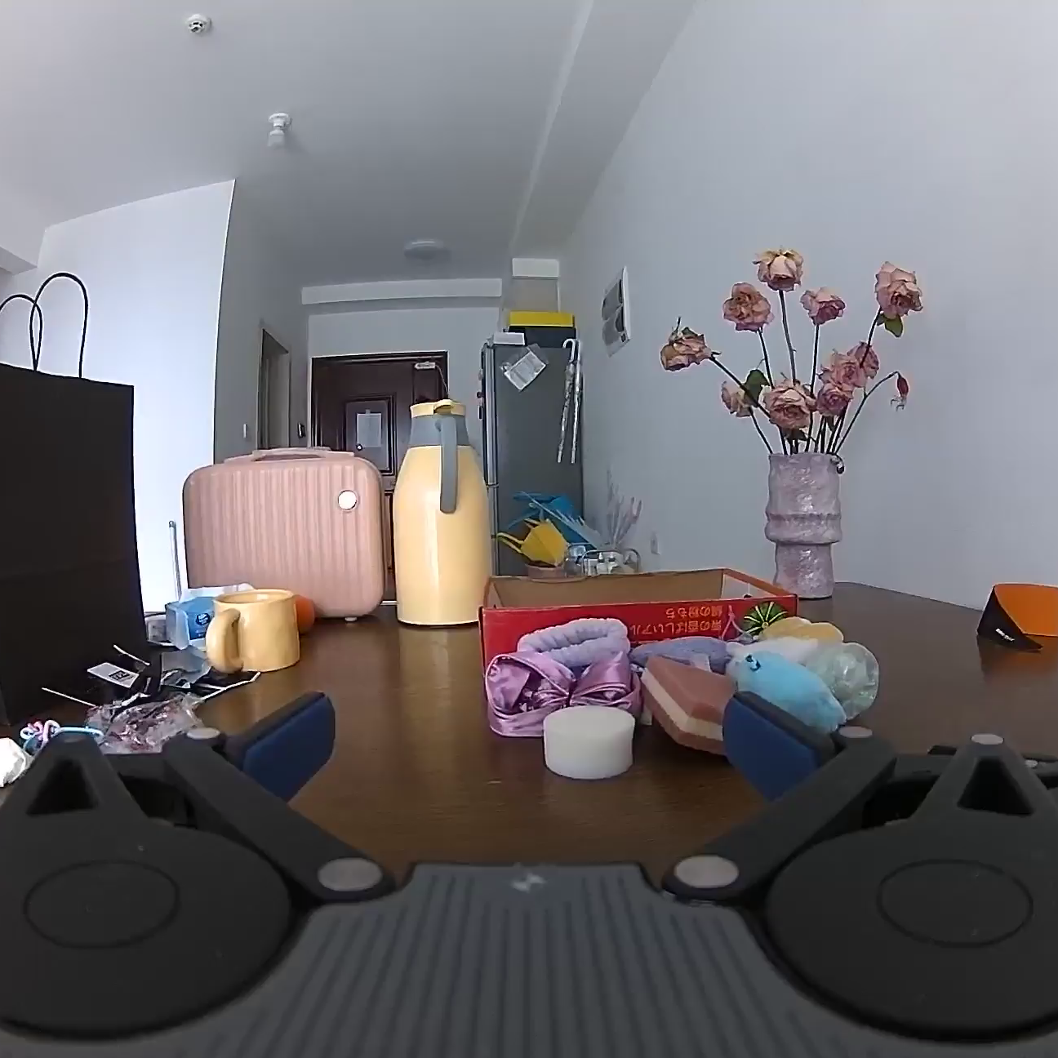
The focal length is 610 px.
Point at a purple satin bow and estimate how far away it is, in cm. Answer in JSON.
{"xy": [527, 686], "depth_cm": 45.3}
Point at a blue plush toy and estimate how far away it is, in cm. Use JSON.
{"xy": [777, 679], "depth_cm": 39.2}
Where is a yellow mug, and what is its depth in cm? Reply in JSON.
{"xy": [251, 632], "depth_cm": 59.4}
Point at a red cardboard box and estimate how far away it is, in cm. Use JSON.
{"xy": [659, 606], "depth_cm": 58.9}
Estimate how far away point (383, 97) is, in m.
2.124
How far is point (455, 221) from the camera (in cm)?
354.6
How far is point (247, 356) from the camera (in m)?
3.260
